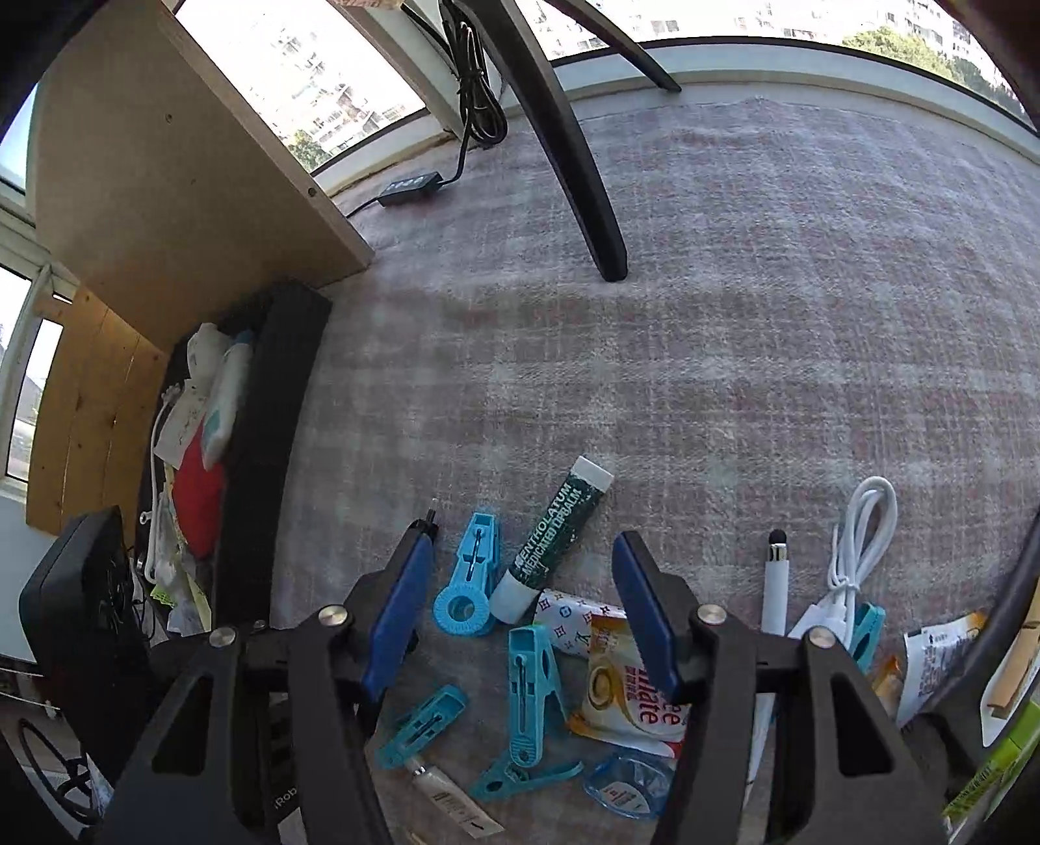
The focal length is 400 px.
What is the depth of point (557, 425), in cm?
16.8
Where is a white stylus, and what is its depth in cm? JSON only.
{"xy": [774, 585], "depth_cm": 11.0}
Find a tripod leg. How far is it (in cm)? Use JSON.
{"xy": [572, 163], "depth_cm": 14.0}
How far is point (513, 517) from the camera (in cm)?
16.6
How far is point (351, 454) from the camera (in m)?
0.22
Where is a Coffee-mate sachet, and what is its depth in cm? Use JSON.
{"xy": [624, 689], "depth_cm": 11.7}
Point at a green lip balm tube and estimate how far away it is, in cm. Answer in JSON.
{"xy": [553, 540], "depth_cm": 14.2}
